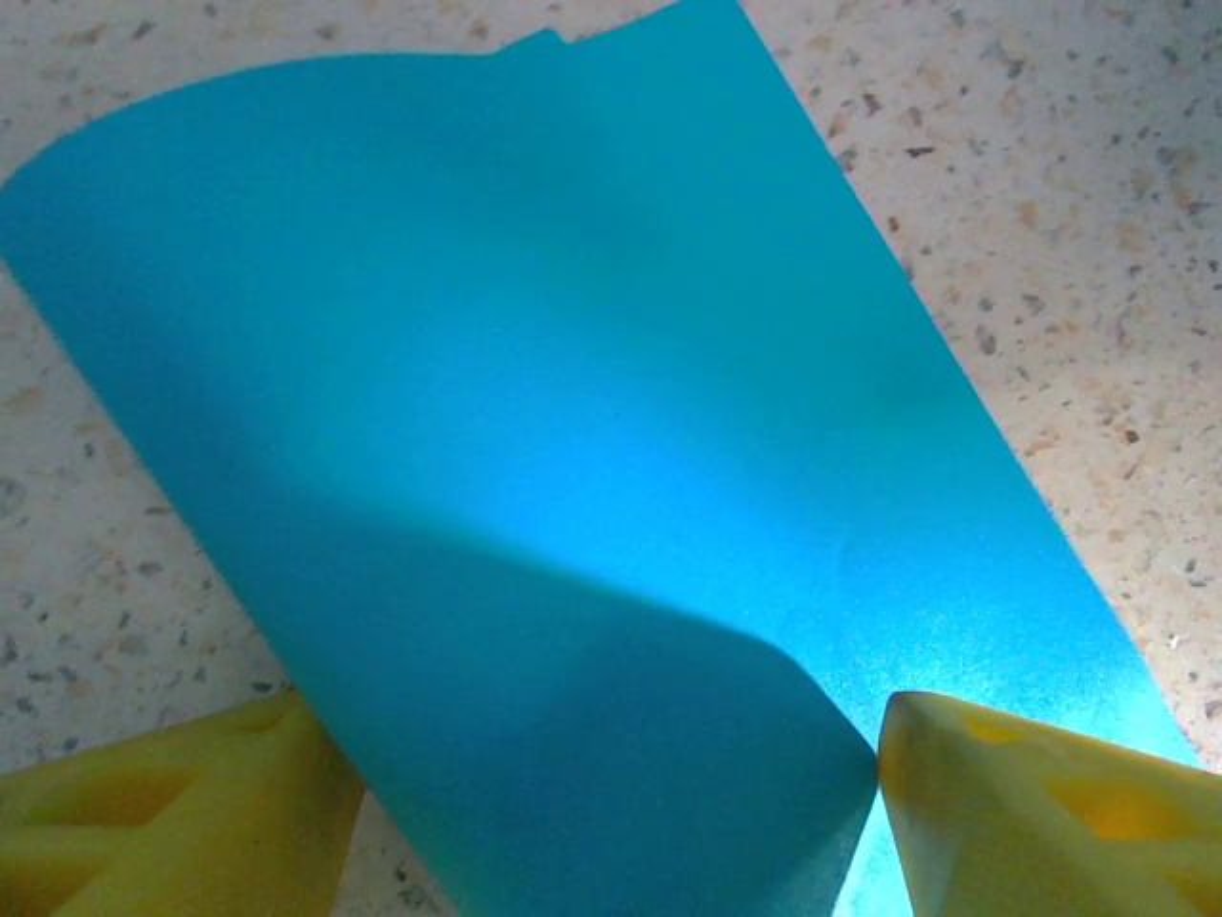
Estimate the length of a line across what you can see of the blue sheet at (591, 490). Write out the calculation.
Actual size ≈ 12.1 cm
Opposite edges: (326, 59), (829, 876)
Apparent size = sqrt((829 - 326)^2 + (876 - 59)^2) = 959 px
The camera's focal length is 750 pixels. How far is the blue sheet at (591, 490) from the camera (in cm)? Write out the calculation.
Distance from the camera = focal length * actual size / apparent size = 750 * 12.1 / 959 = 9.5 cm
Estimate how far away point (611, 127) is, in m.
0.099
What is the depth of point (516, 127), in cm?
9.6
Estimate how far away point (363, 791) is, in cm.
9.5
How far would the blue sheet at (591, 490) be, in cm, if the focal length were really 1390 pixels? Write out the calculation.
Distance from the camera = focal length * actual size / apparent size = 1390 * 12.1 / 959 = 17.5 cm
